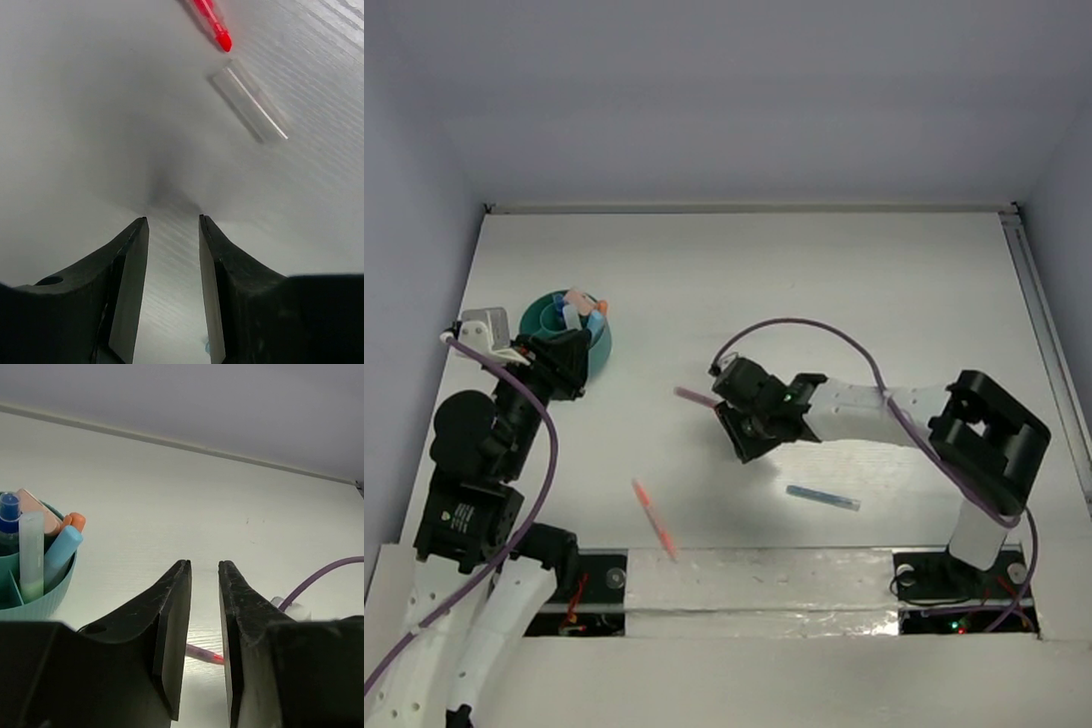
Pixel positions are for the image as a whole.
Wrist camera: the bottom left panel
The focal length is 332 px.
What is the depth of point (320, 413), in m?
0.790
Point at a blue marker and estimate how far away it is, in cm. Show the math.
Location: (61, 554)
Opposite edges: (47, 550), (68, 562)
Span in pixels = √((68 - 47)² + (562 - 550)²) = 24 px
Real span ≈ 2.4 cm
Depth = focal length × real span / span in pixels = 332 × 2.4 / 24 = 33.2 cm
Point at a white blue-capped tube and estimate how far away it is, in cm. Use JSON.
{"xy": [31, 550], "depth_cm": 31.0}
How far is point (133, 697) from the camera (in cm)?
6.0
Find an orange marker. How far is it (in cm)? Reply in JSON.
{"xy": [75, 523], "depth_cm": 35.9}
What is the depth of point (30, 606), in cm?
32.0
